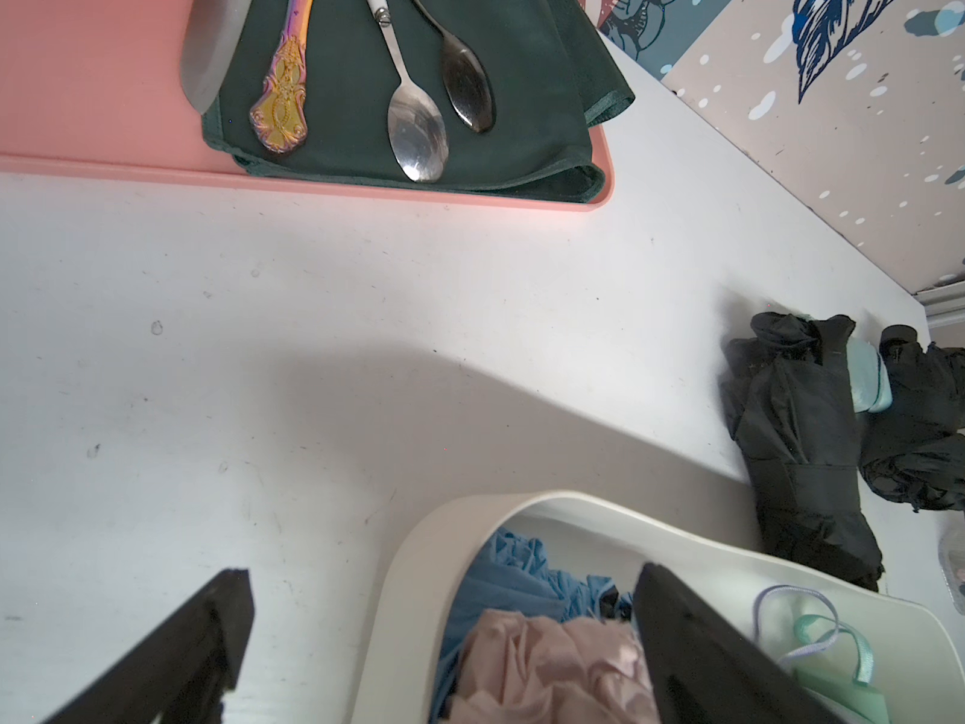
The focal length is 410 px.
If the gripper moves 5 inches in the direction it points, is it still short of the green cloth at <530, 76>, or not?
Yes
Which horizontal and vertical shift centers the end effector on the green cloth at <530, 76>?
Right: 2.3 inches, up: 4.8 inches
how much sideways and how much vertical for the gripper to target the pink tray at <29, 81>
Left: 6.6 inches, up: 4.2 inches
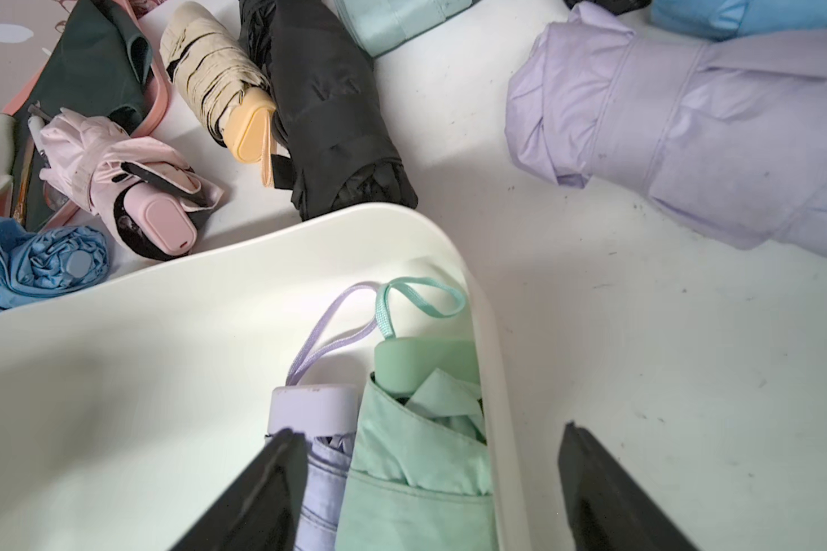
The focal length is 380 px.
If the gripper moves 3 inches in the direction it points, is it still short of the mint-green umbrella at <412, 481>, or not?
No
Which horizontal and vertical shift centers the end effector on the mint-green umbrella at <412, 481>?
Left: 0.3 inches, down: 2.4 inches
